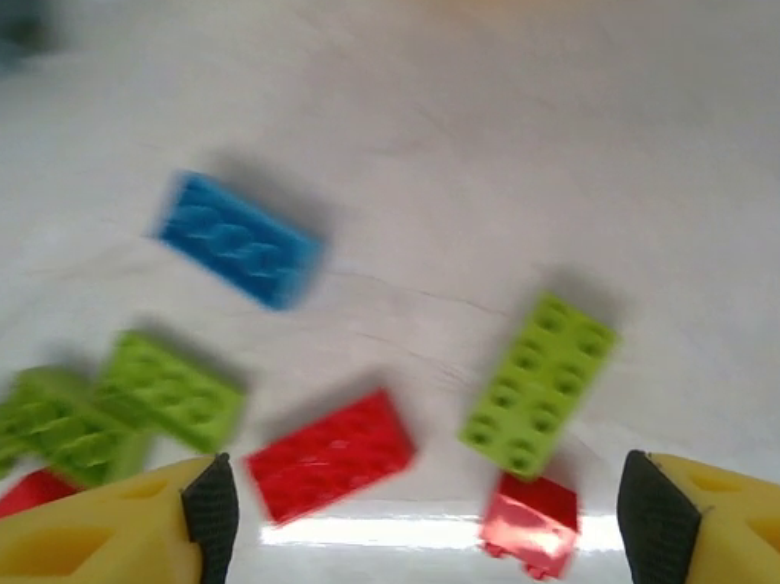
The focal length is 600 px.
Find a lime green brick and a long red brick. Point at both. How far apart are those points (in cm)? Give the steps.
Lime green brick: pixel (537, 382), depth ≈ 21.3 cm
Long red brick: pixel (329, 456), depth ≈ 23.2 cm
Gap in the image plane ≈ 8.3 cm
Depth gap = 23.2 - 21.3 = 1.9 cm
Straight-line distance = sqrt(gap in the image plane^2 + depth gap^2) = sqrt(8.3^2 + 1.9^2) = 8.5 cm
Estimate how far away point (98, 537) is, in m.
0.069
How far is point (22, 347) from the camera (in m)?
0.289
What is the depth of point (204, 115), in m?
0.265
